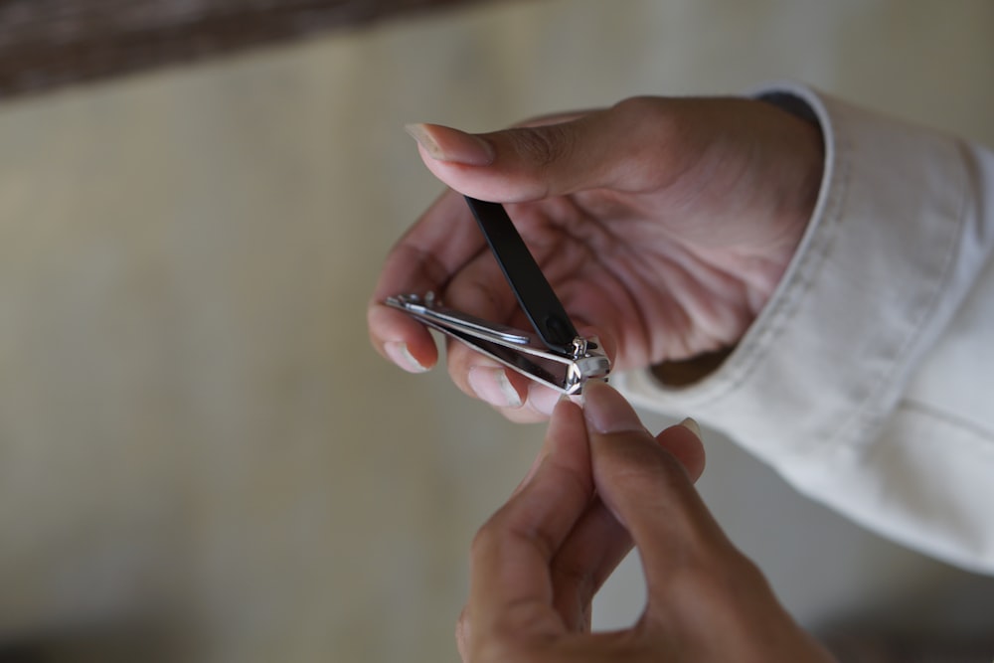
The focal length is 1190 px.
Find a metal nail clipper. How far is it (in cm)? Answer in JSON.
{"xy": [537, 304], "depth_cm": 29.3}
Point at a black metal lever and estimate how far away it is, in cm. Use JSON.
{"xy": [524, 277], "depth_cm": 29.7}
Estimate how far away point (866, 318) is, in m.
0.343
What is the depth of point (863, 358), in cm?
34.8
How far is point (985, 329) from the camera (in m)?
0.345
